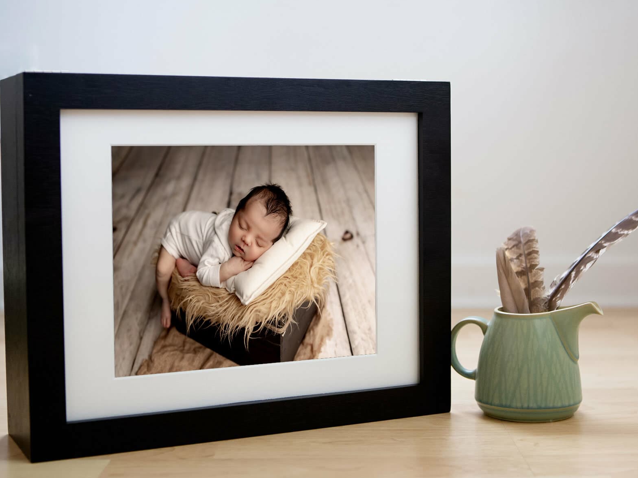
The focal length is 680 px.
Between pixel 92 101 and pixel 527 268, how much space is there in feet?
1.54

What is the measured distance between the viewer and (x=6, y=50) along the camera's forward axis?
1437 mm

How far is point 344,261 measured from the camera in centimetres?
73

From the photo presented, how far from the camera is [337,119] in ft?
2.31

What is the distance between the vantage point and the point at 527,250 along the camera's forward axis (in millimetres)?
729

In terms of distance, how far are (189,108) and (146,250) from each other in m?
0.15

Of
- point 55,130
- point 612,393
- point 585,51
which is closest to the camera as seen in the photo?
point 55,130

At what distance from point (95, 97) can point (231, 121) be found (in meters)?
0.13

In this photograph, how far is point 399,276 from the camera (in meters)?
0.73

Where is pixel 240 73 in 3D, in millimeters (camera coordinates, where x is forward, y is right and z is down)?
(1432, -163, -347)

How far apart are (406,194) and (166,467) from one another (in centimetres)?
36

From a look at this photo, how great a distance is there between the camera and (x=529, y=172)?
1439mm

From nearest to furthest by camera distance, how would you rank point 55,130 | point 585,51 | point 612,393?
point 55,130 < point 612,393 < point 585,51

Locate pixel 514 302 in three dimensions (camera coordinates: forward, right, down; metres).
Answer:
(0.73, 0.21, 0.07)

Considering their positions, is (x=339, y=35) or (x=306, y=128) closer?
(x=306, y=128)

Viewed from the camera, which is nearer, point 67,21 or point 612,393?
point 612,393

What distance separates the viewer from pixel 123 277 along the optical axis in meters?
0.67

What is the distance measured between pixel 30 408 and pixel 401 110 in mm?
460

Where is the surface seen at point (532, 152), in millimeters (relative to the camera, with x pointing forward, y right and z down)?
(1436, 454, -184)

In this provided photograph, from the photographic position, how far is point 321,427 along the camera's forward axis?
2.32 feet

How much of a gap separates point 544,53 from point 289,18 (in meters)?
0.54

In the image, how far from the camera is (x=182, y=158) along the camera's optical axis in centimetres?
67
